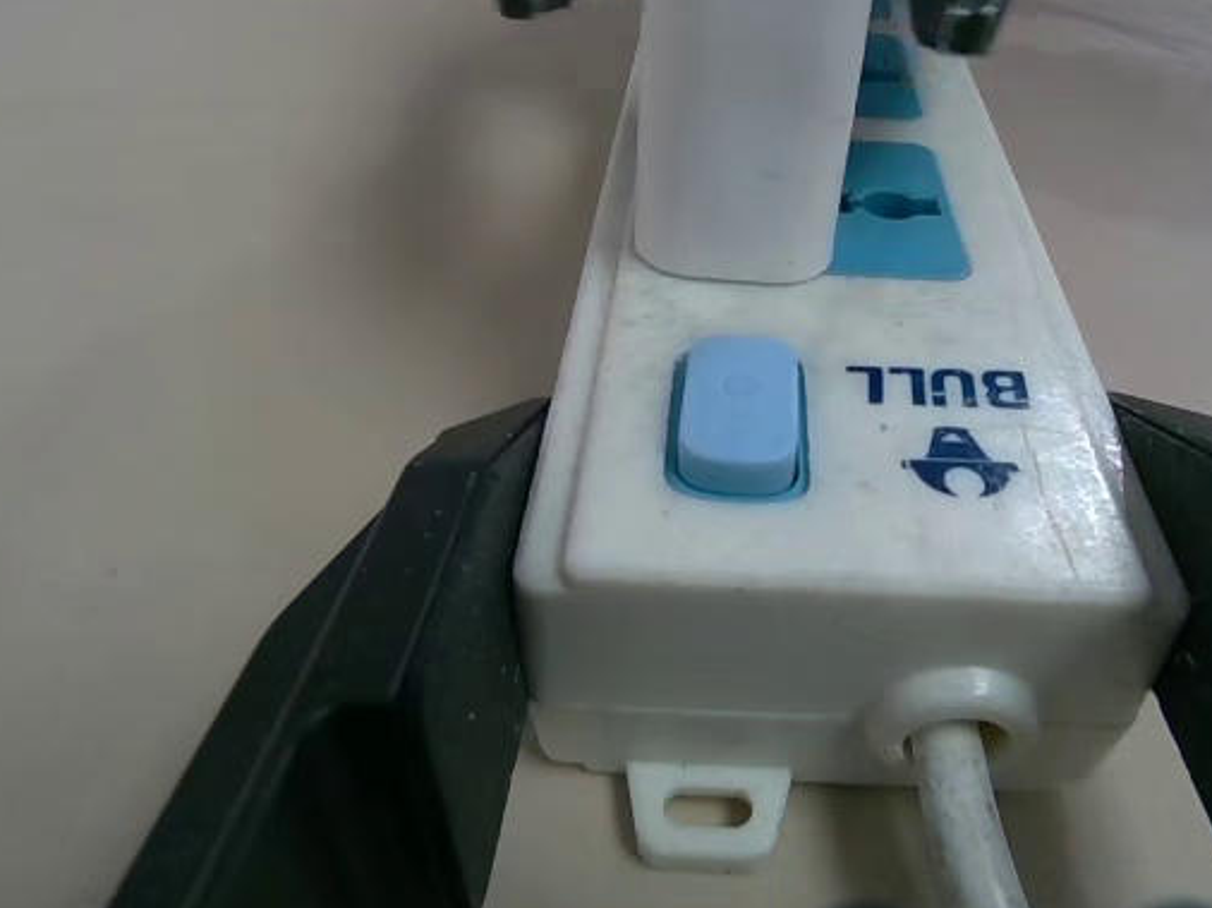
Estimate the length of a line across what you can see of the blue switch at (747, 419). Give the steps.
Physical size ≈ 1.3 cm
Opposite edges: (669, 419), (806, 419)
Size in the image = 806 - 669 = 137 px
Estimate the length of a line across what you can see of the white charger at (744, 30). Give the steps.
Physical size ≈ 2.3 cm
Opposite edges: (641, 27), (866, 35)
Size in the image = √((866 - 641)² + (35 - 27)²) = 225 px
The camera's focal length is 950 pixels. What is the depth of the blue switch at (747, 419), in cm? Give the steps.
Depth = focal length × physical size / size in the image = 950 × 1.3 / 137 = 9.0 cm
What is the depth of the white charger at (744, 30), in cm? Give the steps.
Depth = focal length × physical size / size in the image = 950 × 2.3 / 225 = 9.7 cm
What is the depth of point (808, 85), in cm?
9.5
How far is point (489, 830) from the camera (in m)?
0.075
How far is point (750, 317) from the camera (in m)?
0.106
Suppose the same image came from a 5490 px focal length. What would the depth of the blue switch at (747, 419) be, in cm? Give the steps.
Depth = focal length × physical size / size in the image = 5490 × 1.3 / 137 = 52.1 cm
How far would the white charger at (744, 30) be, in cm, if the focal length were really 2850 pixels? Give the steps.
Depth = focal length × physical size / size in the image = 2850 × 2.3 / 225 = 29.1 cm
